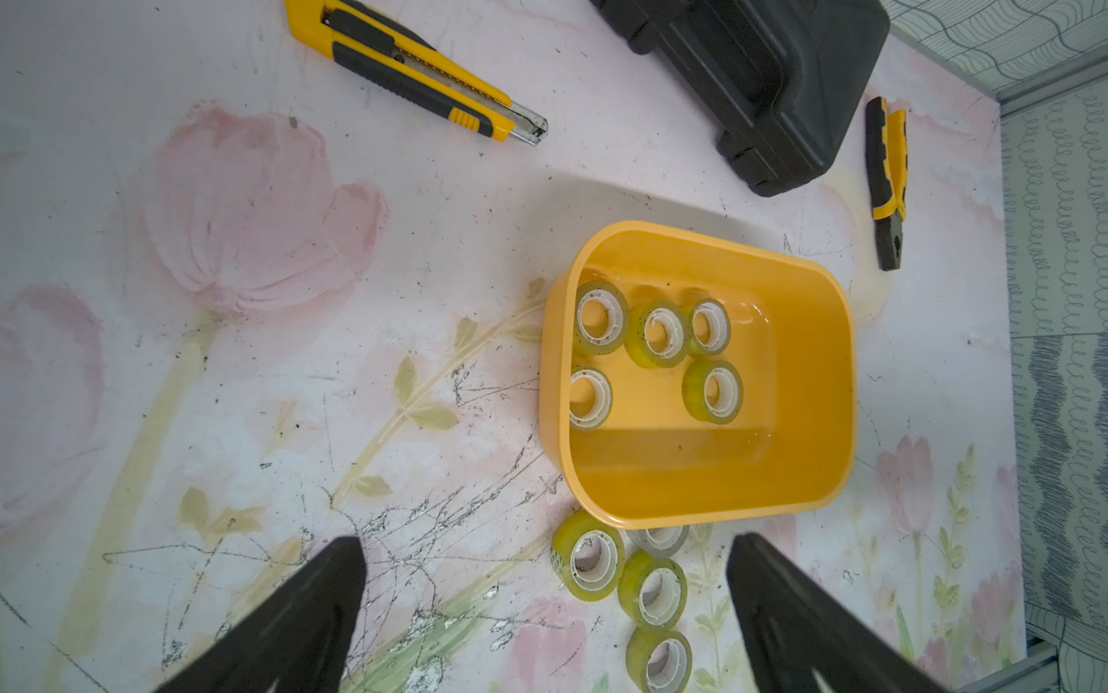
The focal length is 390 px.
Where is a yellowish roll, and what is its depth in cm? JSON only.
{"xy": [678, 662], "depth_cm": 27.5}
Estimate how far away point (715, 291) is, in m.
0.318
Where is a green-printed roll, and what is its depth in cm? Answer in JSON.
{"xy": [582, 532], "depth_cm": 25.3}
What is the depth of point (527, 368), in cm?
26.2
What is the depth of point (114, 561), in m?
0.181
